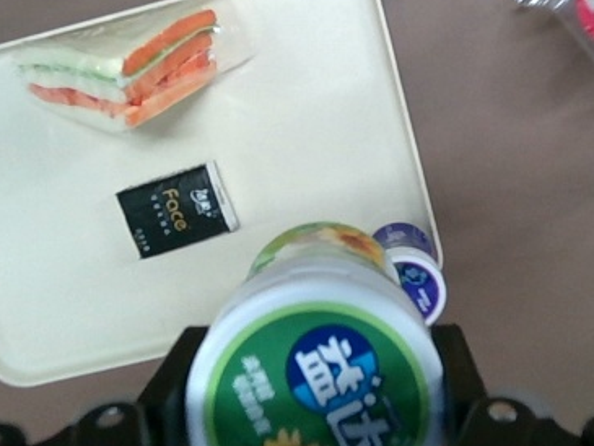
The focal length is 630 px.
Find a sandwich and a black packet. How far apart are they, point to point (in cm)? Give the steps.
Sandwich: pixel (132, 67), depth ≈ 38.3 cm
Black packet: pixel (176, 209), depth ≈ 46.1 cm
Offset across the image ≈ 9.6 cm
Depth offset = 46.1 - 38.3 = 7.8 cm
Distance = sqrt(offset across the image^2 + depth offset^2) = sqrt(9.6^2 + 7.8^2) = 12.4 cm
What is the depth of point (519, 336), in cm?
50.4
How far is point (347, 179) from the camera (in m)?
0.485
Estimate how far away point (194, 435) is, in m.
0.126
